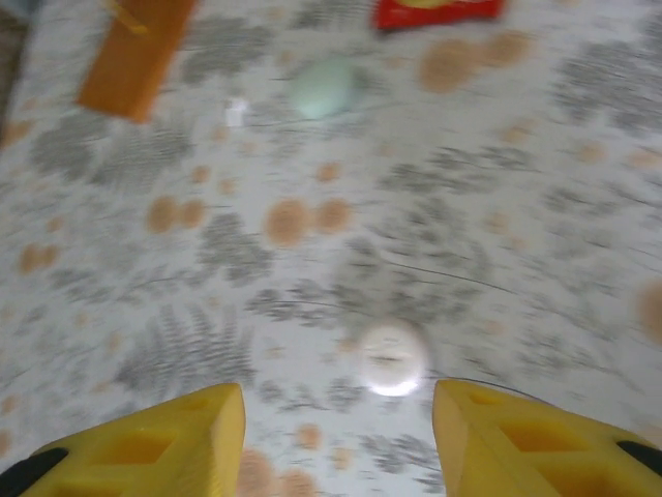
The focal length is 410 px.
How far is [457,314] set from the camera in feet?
0.855

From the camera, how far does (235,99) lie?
39.2 centimetres

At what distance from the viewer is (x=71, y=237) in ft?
1.486

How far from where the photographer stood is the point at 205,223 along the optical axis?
0.371 meters

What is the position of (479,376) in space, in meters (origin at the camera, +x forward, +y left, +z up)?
(0.247, -0.089, -0.079)

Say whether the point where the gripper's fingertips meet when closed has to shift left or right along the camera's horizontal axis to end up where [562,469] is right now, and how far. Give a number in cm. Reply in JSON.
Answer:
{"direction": "right", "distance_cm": 3.2}

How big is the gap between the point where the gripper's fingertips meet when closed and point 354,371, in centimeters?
19.5

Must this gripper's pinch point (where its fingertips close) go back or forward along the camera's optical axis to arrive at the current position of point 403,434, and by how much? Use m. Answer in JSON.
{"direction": "forward", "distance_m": 0.164}

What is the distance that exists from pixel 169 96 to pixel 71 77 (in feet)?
0.679

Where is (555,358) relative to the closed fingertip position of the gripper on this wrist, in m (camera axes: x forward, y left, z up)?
(0.139, -0.127, -0.028)

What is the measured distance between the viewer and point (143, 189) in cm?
41.9

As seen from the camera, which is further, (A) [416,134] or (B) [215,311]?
(B) [215,311]

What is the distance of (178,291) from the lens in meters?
0.367

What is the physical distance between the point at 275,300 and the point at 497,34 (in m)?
0.259

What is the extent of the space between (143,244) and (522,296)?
1.127ft

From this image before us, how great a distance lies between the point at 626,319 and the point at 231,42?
41.4cm

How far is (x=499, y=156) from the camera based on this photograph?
27.2cm

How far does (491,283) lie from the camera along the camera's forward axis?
0.256 m

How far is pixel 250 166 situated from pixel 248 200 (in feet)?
0.107

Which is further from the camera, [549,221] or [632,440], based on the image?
[549,221]

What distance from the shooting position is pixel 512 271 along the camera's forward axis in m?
0.252

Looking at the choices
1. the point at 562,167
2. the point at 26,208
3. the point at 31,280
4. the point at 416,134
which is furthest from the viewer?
the point at 26,208

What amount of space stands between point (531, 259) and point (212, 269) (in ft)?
0.829

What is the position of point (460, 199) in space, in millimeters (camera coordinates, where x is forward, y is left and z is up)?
(277, -87, 33)

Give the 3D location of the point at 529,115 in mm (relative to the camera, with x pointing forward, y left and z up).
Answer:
(270, -131, 89)

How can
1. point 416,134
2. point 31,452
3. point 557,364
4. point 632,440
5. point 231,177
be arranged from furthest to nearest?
point 31,452 > point 231,177 > point 416,134 > point 557,364 > point 632,440

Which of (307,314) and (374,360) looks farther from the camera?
(307,314)
